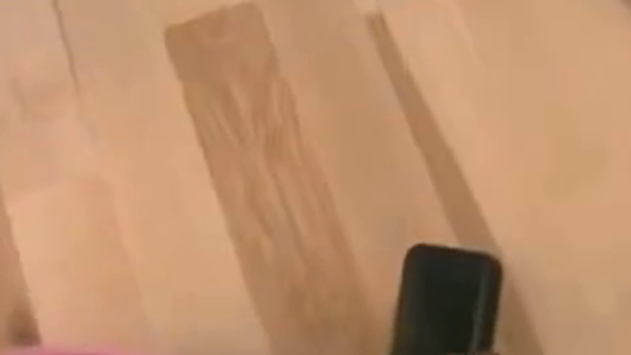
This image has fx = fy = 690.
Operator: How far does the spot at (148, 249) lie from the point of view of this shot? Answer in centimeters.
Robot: 30.8 centimeters
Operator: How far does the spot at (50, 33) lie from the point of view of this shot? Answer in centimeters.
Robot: 35.1 centimeters
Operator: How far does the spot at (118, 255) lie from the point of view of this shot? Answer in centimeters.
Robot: 30.9 centimeters
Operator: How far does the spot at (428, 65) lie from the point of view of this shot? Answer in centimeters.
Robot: 32.6 centimeters
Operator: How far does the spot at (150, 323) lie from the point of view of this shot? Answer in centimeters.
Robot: 29.7 centimeters
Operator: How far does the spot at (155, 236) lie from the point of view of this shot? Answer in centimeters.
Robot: 31.0 centimeters
